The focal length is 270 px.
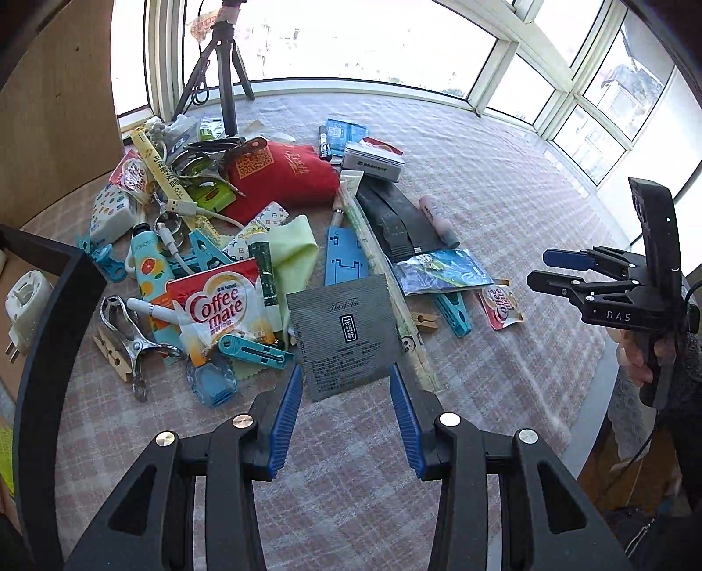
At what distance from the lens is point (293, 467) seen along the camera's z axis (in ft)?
0.486

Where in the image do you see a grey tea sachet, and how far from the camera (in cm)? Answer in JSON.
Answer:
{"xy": [345, 334], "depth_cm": 18.0}

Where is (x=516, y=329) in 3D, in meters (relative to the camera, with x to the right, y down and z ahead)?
(0.181, 0.034, 0.246)

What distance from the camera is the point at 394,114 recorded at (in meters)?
0.454

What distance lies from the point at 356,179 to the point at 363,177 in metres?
0.028

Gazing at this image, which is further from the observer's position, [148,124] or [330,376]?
[148,124]

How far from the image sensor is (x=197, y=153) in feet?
0.701

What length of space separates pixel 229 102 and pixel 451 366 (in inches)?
15.51

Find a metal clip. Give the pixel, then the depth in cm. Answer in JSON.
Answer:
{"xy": [132, 338], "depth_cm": 14.6}

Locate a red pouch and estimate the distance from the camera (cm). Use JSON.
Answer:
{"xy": [281, 171], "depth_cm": 22.0}

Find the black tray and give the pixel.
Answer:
[48,316]

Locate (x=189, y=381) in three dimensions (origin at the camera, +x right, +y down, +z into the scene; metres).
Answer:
(-0.102, 0.054, 0.147)

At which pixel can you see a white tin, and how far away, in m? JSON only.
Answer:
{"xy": [373, 160], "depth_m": 0.263}

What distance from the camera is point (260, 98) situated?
0.384 m

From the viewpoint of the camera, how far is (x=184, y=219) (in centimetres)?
19.9

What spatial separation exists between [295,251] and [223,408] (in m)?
0.120

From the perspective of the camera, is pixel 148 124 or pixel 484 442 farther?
pixel 148 124

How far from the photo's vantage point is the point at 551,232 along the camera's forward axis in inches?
15.25

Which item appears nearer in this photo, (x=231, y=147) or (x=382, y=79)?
(x=231, y=147)

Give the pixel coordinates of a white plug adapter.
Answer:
(22, 308)

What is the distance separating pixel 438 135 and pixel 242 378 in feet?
1.761

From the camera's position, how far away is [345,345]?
7.06 inches

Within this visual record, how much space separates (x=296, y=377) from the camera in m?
0.109
